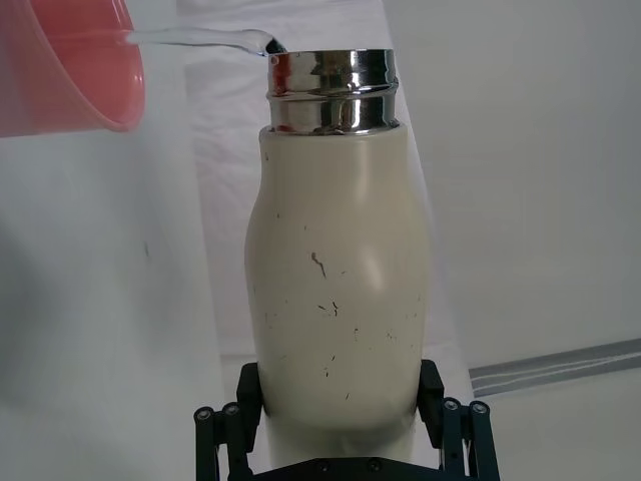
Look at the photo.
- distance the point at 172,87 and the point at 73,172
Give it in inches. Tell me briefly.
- Roughly 10.9 inches in a straight line.
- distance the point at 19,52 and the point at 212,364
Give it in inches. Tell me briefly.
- Roughly 15.2 inches in a straight line.
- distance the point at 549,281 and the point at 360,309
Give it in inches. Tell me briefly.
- Roughly 29.5 inches in a straight line.
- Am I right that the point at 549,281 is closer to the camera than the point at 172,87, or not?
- No.
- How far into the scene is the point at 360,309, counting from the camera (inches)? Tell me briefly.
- Around 5.1 inches.
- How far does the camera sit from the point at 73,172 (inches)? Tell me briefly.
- Somewhere near 9.4 inches.
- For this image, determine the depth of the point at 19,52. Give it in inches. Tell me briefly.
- Approximately 3.6 inches.
